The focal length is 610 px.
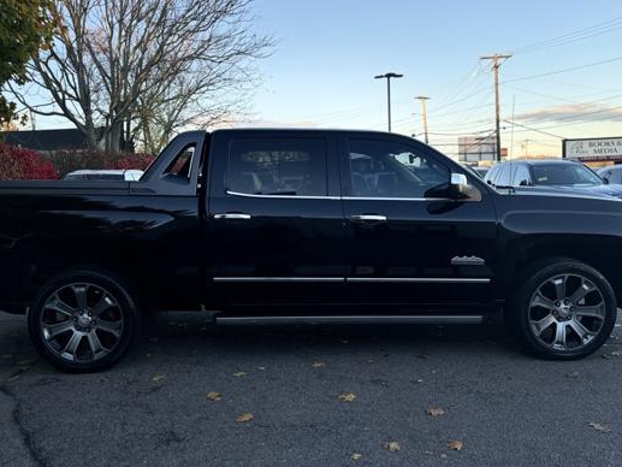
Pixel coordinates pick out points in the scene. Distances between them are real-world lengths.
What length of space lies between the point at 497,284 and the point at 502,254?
0.25 metres

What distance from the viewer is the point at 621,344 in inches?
221

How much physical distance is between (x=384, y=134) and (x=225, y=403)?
251cm

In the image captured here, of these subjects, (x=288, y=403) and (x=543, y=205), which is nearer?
(x=288, y=403)

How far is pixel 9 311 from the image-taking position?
15.8 ft

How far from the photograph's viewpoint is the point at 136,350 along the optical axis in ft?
17.6

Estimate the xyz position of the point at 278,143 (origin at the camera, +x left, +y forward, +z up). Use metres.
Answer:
(0.27, 4.98, 0.74)

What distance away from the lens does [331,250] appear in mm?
4836

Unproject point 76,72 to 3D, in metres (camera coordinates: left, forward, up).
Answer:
(8.80, 22.37, 6.02)

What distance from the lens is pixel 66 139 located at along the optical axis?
150 feet

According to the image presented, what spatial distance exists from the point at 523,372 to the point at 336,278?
1.63 meters

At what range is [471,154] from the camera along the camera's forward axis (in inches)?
2864

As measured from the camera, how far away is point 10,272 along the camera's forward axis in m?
4.70

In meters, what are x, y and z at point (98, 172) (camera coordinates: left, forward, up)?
(3.96, 11.15, 1.13)

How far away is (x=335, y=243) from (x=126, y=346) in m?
1.82

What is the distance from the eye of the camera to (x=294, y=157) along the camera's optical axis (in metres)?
4.96

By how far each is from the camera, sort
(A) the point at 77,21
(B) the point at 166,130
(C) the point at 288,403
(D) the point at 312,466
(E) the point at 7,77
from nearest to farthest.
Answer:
(D) the point at 312,466 < (C) the point at 288,403 < (E) the point at 7,77 < (A) the point at 77,21 < (B) the point at 166,130

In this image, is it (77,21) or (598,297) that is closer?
(598,297)

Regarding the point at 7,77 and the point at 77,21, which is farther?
the point at 77,21

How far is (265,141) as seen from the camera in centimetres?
497

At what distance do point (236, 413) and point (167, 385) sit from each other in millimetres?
759

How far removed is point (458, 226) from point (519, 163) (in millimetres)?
9273

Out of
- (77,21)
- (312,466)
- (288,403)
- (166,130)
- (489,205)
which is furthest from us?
(166,130)
